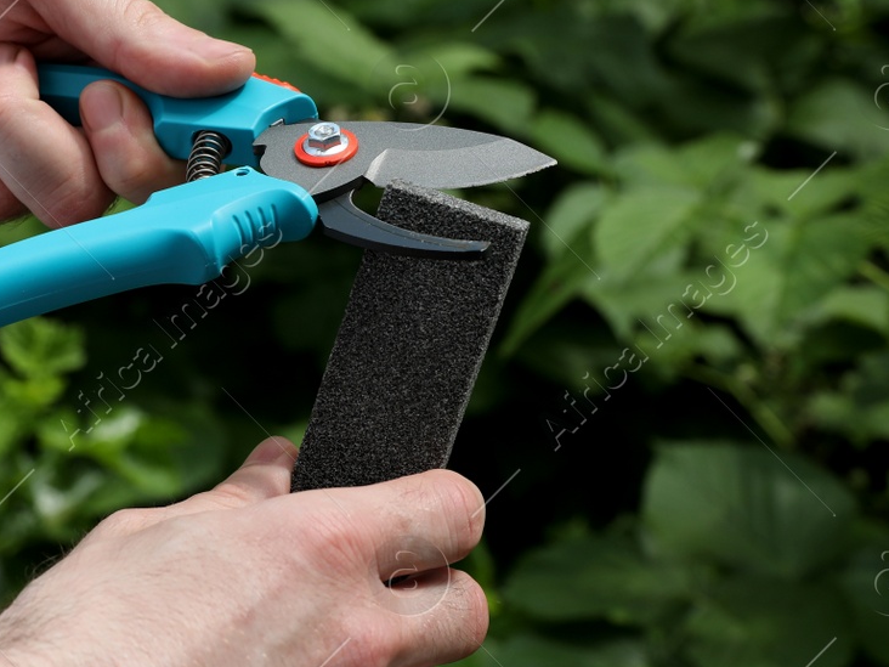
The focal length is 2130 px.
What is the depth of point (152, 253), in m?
0.544
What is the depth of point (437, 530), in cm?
53.5
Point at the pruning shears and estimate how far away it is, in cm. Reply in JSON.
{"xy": [181, 224], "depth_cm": 54.0}
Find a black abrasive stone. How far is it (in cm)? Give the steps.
Location: (408, 349)
Edges: (341, 485), (474, 204)
Apparent span = √((474 - 341)² + (485 - 204)²) = 311 px
Real span ≈ 8.3 cm
Depth = focal length × real span / apparent span = 2130 × 8.3 / 311 = 56.8 cm
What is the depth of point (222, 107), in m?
0.601
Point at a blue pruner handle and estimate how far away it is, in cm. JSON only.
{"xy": [69, 269], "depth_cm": 54.5}
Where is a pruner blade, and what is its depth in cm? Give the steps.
Location: (386, 170)
Edges: (262, 170), (554, 165)
Apparent span = √((554 - 262)² + (170 - 165)²) = 292 px
Real span ≈ 8.0 cm
Depth = focal length × real span / apparent span = 2130 × 8.0 / 292 = 58.4 cm
